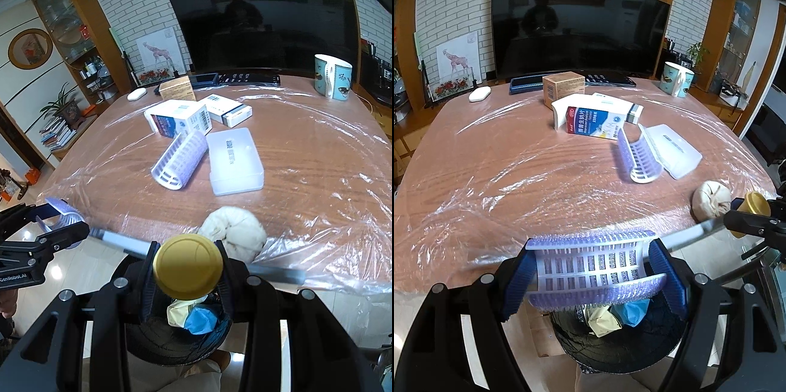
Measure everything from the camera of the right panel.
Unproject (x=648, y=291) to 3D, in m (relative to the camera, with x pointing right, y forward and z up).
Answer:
(0.030, 0.082, -0.049)

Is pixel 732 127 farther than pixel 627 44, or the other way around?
pixel 732 127

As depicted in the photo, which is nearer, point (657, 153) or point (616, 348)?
point (657, 153)

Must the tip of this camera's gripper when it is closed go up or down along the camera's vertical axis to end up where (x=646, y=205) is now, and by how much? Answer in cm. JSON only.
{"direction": "up", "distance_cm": 2.6}

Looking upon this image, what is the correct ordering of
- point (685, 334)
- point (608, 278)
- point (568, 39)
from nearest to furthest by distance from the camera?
point (685, 334) < point (608, 278) < point (568, 39)

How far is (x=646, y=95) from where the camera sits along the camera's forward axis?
1.228ft

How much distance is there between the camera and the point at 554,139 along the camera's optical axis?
0.244 m

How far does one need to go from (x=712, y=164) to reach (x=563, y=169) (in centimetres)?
23.2

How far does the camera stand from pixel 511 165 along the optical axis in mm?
209

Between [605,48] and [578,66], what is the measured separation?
0.775ft

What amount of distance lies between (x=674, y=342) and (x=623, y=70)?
156.5 centimetres

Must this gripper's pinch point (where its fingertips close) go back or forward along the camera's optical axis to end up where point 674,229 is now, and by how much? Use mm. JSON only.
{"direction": "forward", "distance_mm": 47}

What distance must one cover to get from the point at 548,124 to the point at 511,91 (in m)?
0.164

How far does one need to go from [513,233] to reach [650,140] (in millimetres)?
178

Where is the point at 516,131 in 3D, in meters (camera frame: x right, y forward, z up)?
(-0.109, 0.251, 0.096)

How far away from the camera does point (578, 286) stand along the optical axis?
0.304 ft

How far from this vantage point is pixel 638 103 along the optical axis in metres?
0.339

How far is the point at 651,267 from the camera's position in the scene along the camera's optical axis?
0.100 metres

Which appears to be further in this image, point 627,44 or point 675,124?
point 627,44

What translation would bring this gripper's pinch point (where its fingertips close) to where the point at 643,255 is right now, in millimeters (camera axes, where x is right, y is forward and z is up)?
(29, -28, 0)

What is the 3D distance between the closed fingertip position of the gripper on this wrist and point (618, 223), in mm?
54

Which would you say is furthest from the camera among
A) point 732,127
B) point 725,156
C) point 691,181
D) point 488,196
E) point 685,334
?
point 732,127

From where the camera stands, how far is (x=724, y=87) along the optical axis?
56.52 inches

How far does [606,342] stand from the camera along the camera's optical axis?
0.322 m

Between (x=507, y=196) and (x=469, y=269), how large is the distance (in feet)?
0.280

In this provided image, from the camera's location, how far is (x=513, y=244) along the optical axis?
0.504ft

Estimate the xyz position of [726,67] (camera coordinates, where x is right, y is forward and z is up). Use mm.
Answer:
(1626, 1344, 1546)
